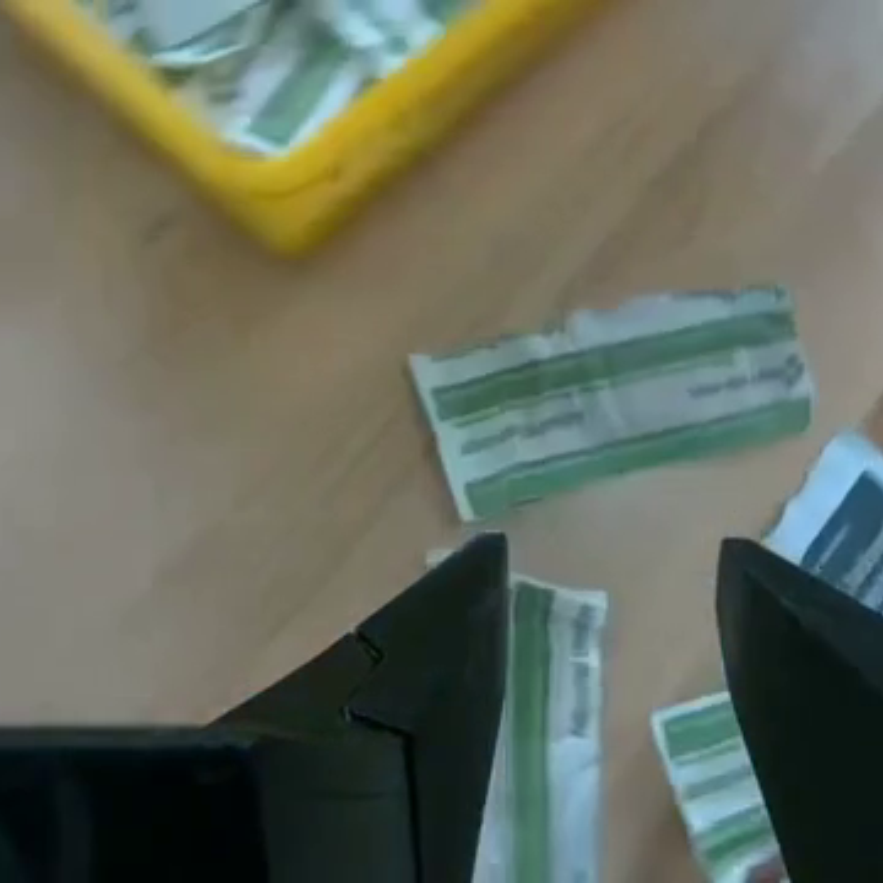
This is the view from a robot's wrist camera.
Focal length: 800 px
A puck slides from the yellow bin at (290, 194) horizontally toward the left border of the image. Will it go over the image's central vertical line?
no

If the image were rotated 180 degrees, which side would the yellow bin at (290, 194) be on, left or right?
right

